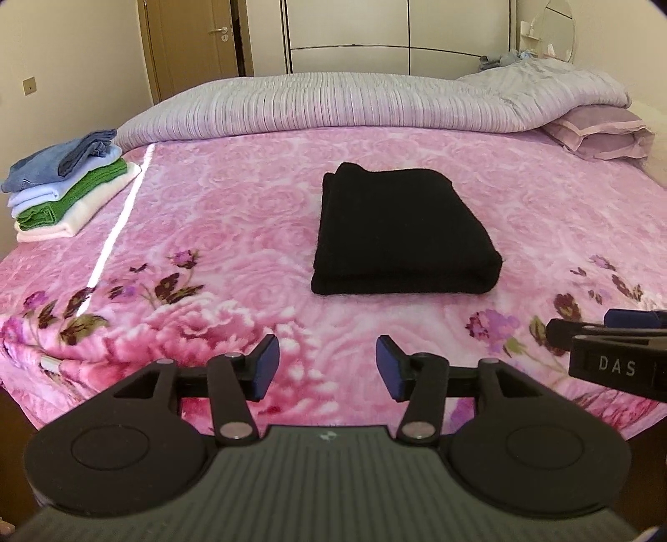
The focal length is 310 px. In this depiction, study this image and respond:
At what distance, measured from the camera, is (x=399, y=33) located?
1712 millimetres

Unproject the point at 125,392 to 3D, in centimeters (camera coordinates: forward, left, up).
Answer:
(7.0, 5.8, -3.6)

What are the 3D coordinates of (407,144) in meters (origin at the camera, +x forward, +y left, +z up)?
(0.737, -0.209, 0.315)

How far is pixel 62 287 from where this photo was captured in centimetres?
33.8

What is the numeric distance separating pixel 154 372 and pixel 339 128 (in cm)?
87.5

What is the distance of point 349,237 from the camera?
1.207 ft

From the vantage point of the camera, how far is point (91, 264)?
38.6 cm

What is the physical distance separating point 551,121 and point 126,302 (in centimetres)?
123.0

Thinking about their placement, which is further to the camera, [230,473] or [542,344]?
[542,344]

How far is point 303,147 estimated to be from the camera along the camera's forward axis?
73.7 cm

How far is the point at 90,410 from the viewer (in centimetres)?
5.4

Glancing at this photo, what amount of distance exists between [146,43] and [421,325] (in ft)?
8.864

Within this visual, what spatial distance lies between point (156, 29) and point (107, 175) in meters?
2.039

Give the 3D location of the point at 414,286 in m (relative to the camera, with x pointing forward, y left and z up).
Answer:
(0.322, -0.094, -0.021)

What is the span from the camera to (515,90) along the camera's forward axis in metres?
0.837

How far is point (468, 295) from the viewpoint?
1.050ft

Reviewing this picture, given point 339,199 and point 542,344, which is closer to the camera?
point 542,344

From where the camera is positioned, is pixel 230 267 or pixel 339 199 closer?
pixel 230 267

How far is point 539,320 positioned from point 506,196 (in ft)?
1.083

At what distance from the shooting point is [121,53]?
1451 mm

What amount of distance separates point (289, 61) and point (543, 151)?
185.3cm

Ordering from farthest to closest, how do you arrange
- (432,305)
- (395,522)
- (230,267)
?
(230,267) > (432,305) > (395,522)

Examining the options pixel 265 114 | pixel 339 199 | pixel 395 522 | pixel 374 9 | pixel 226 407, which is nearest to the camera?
pixel 395 522
